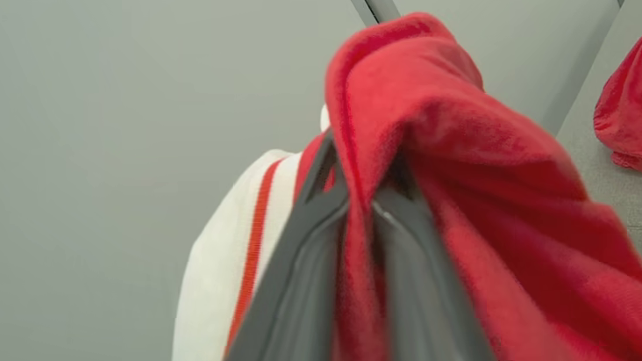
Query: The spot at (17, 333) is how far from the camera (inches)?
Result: 17.2 inches.
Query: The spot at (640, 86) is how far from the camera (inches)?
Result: 17.3 inches.
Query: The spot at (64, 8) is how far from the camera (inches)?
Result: 16.4 inches.
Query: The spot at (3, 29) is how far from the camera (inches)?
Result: 15.4 inches.
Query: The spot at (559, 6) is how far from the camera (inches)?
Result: 37.7 inches.
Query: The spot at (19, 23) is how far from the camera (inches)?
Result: 15.7 inches.
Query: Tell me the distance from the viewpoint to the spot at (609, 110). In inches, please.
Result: 19.8 inches.
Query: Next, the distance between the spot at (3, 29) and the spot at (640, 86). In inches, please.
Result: 25.9 inches.
